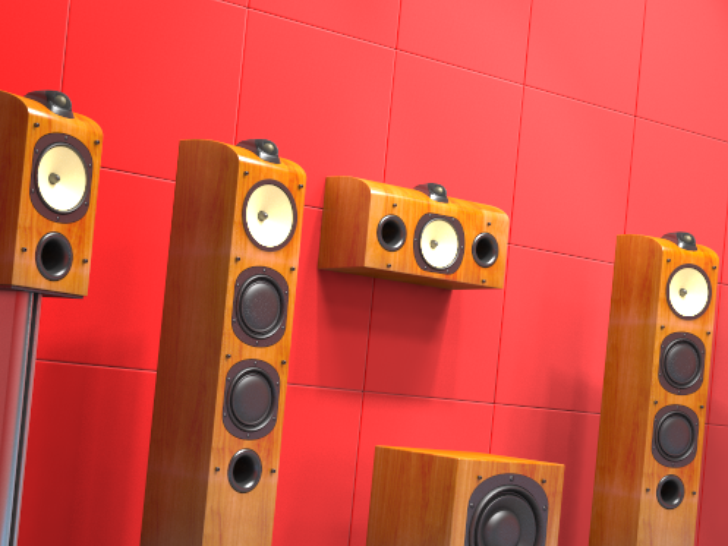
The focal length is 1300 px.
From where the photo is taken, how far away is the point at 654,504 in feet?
12.1

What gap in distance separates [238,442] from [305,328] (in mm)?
808

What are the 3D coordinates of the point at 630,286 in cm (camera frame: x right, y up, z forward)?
(78, -4, 385)

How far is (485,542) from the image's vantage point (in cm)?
322

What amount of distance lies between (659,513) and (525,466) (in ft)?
2.08

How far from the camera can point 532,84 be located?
4.14 metres

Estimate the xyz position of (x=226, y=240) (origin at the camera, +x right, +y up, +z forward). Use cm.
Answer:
(-30, 7, 287)

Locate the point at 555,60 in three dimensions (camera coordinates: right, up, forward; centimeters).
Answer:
(61, 67, 420)

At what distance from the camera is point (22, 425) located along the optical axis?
264 cm

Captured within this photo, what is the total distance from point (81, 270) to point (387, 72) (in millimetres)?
1418

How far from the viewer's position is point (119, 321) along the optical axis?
3308 millimetres

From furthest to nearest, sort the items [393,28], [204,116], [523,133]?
[523,133] → [393,28] → [204,116]

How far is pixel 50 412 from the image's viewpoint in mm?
3195

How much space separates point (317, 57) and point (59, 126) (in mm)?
1182

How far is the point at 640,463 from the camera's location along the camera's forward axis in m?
3.69

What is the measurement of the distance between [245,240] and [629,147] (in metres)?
1.92

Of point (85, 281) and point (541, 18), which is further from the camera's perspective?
point (541, 18)

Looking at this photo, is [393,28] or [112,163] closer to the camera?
[112,163]

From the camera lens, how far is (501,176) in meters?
4.07

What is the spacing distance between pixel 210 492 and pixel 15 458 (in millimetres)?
436

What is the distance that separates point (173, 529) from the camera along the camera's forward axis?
2873mm

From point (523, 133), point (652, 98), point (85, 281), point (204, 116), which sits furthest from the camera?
point (652, 98)

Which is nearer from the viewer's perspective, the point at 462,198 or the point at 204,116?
the point at 204,116
